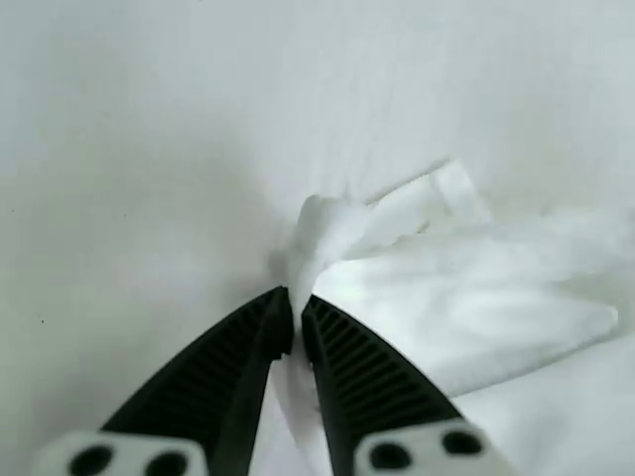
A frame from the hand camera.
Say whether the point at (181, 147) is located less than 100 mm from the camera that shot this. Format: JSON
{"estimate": false}
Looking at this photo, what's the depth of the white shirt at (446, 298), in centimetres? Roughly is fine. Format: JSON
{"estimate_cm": 23}
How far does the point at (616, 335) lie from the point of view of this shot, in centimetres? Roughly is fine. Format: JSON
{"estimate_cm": 23}
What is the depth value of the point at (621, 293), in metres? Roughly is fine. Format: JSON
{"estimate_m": 0.23}
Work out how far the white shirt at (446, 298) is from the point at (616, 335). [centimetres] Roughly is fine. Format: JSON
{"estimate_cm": 9}
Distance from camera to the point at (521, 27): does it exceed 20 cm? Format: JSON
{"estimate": true}
